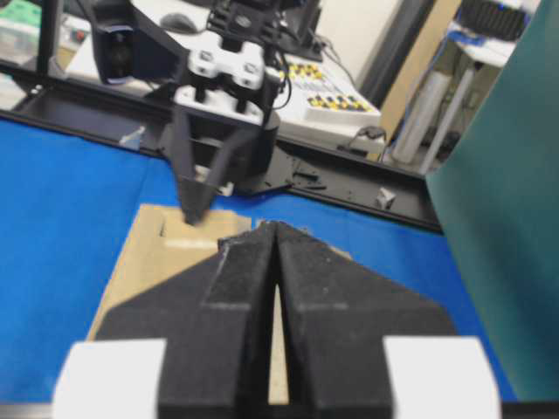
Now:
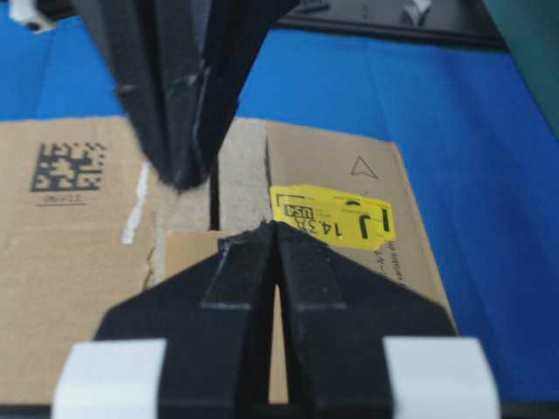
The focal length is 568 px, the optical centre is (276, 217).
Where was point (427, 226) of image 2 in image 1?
hidden
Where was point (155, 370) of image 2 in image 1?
on the gripper
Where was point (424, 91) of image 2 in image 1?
[382, 248]
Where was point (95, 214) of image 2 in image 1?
[193, 249]
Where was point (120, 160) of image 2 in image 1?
[206, 229]
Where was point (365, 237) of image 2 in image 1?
hidden
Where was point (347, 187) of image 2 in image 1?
hidden
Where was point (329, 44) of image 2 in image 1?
[323, 209]
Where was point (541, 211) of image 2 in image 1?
hidden
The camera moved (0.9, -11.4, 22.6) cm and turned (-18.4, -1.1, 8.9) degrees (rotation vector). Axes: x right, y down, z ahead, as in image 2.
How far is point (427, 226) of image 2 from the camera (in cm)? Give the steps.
In image 1: hidden, so can't triangulate
Depth by eye ≈ 42.4 cm
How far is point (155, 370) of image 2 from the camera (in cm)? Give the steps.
In image 1: it moves with the camera, so can't triangulate
Depth by eye ≈ 8.0 cm
